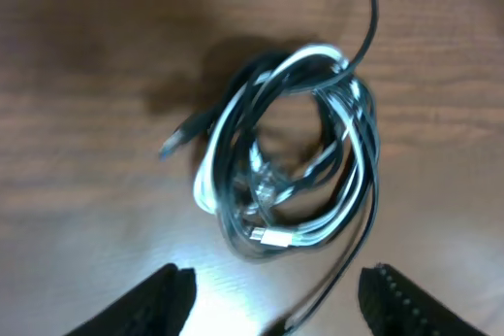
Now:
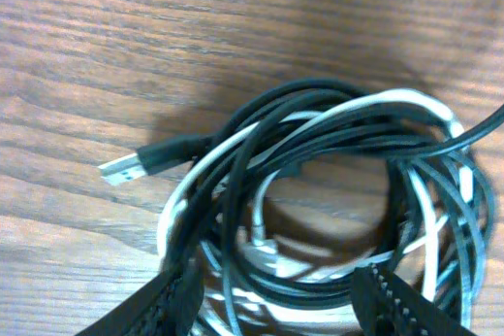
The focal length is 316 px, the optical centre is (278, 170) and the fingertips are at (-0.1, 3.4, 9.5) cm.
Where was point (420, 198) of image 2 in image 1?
[336, 109]
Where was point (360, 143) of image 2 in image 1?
[295, 86]
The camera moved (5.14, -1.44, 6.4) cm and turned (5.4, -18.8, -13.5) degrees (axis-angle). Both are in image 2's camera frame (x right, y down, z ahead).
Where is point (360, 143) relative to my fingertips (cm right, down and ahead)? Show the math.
In image 1: (295, 86)
Lens distortion: small
With the camera's turn undone = (295, 86) rotated by (-5.4, 18.8, 13.5) degrees = (420, 131)
Disparity in x = 420 - 360 = 60 px
Pixels from centre = 420 - 278 = 142 px
Depth = (focal length * move right - pixels from centre * move ahead) / disparity = (316 * 5.14 - 142 * 6.4) / 60 = (1624.24 - 908.8) / 60 = 715.44 / 60 = 11.9 cm
Right of the camera = (x - centre x) * depth / focal length = (360 - 278) * 11.9 / 316 = 3.1 cm
Down from the camera = (y - centre y) * depth / focal length = (143 - 170) * 11.9 / 316 = -1.0 cm
Offset = (right, down, depth) - fingertips = (3.1, -1.0, 11.9) - (-0.1, 3.4, 9.5) = (3.2, -4.4, 2.4) cm
Between the fingers? no
